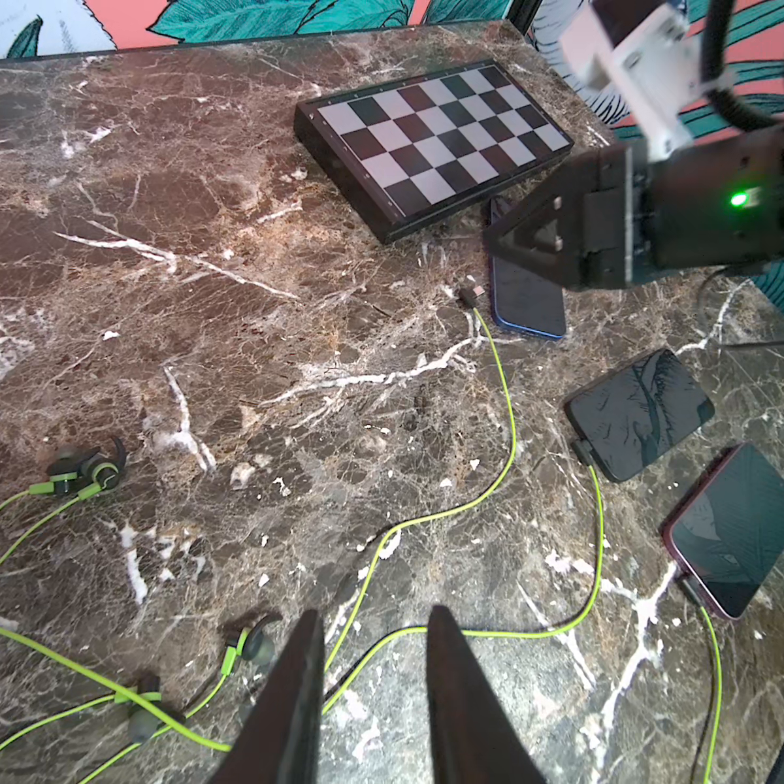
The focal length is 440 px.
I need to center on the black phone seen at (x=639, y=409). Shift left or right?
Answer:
Right.
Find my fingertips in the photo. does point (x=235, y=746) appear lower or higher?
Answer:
Lower.
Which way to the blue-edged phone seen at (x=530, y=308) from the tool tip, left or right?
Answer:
Right.
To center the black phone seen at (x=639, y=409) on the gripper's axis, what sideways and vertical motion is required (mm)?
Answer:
Right 229 mm, down 105 mm.
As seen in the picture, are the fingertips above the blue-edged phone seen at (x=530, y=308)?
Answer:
No.
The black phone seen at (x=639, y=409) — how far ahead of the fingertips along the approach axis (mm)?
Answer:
264 mm.
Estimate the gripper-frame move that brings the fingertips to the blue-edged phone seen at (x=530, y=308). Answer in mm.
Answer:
Right 141 mm, down 37 mm, forward 317 mm.
